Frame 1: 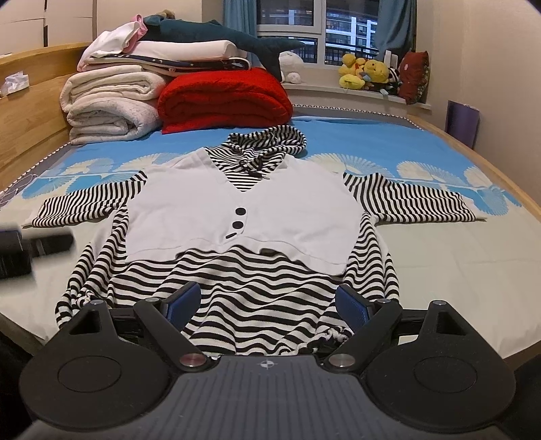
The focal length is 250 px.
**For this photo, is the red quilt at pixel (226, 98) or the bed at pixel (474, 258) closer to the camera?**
The closer one is the bed.

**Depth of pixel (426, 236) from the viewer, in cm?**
Estimated at 43.5 cm.

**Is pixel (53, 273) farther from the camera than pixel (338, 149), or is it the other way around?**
Pixel (338, 149) is farther.

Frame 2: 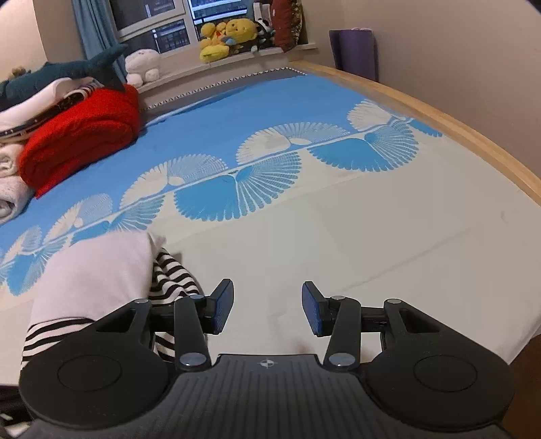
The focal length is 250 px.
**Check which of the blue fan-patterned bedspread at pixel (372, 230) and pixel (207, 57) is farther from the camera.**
I think pixel (207, 57).

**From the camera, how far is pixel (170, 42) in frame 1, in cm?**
It's about 88.9 cm away.

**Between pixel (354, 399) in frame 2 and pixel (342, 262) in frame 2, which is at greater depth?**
Pixel (342, 262) in frame 2, it's more distant.

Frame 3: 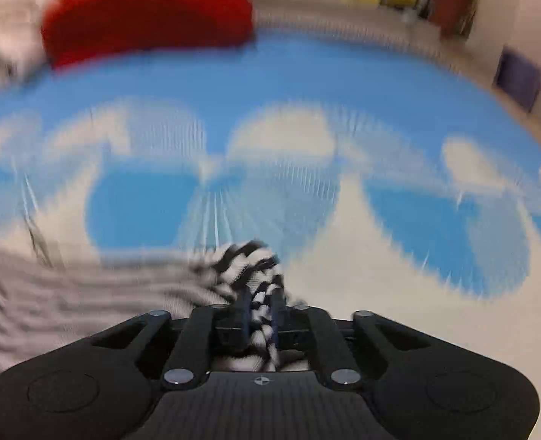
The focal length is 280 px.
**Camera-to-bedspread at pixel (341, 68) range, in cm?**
About 57.8 cm.

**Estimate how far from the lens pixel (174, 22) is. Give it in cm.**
I'd estimate 51.0 cm.

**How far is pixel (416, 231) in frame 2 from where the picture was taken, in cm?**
31.3 cm.

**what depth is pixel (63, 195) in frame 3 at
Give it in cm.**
Its depth is about 25.6 cm.

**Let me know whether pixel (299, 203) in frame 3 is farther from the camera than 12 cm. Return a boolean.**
True

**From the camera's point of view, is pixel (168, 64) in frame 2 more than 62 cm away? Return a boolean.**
True

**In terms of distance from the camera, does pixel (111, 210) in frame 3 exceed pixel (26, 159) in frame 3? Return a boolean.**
False

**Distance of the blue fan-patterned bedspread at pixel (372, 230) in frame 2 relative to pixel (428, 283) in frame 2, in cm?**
Looks like 11.0 cm.

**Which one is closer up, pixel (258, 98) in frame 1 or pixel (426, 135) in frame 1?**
It looks like pixel (258, 98) in frame 1 is nearer.

